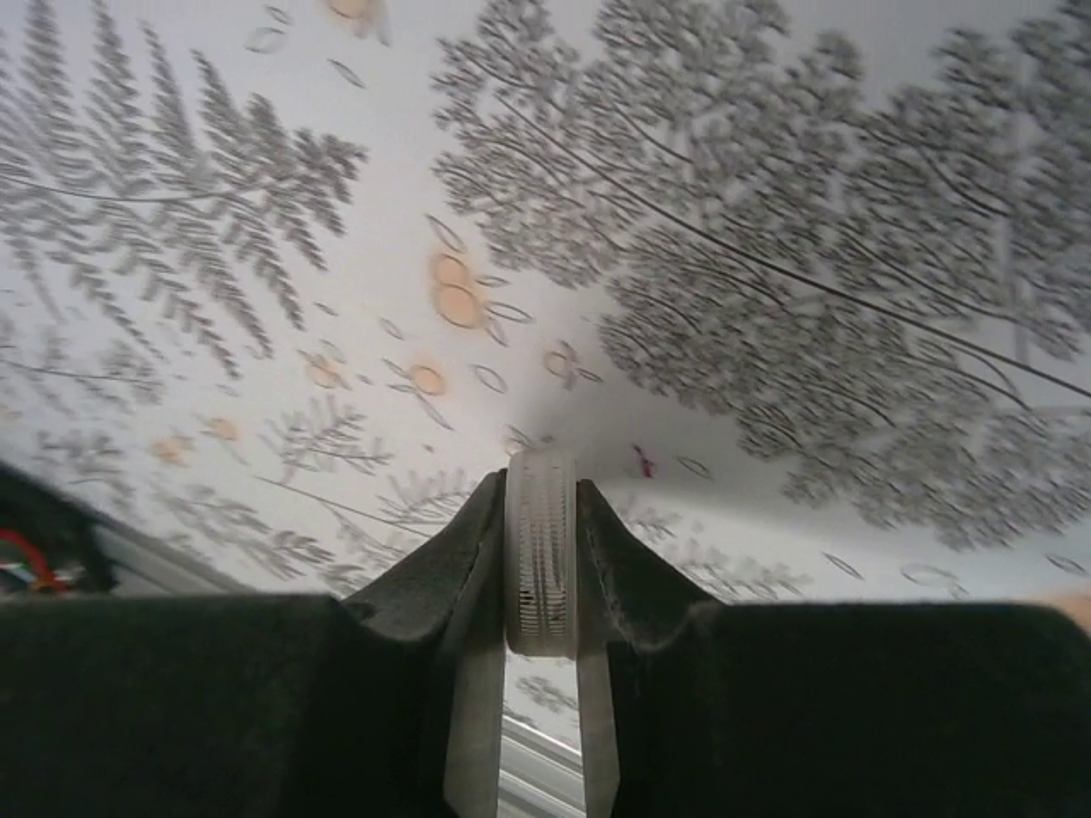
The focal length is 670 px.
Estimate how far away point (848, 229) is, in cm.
10.1
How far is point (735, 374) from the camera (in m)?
0.12
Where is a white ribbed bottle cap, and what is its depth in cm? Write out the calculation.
Position in the image: (542, 554)
Edge pixels: (541, 452), (541, 656)
Size in pixels = 656 - 452 = 204 px
Physical size ≈ 4.0 cm
Depth = focal length * physical size / size in pixels = 670 * 4.0 / 204 = 13.1 cm
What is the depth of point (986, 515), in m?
0.12
